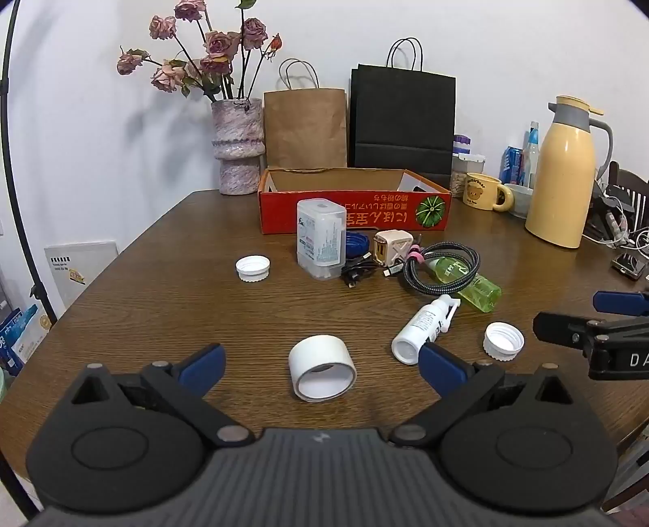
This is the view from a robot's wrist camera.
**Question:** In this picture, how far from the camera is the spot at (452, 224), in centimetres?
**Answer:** 55 cm.

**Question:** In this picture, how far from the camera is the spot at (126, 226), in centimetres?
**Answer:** 84 cm.

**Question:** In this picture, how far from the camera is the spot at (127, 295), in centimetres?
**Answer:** 32 cm.

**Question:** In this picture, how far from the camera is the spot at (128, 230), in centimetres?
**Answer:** 85 cm.

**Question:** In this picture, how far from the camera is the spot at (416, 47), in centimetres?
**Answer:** 64 cm.

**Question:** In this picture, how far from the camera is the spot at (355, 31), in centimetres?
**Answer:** 61 cm.

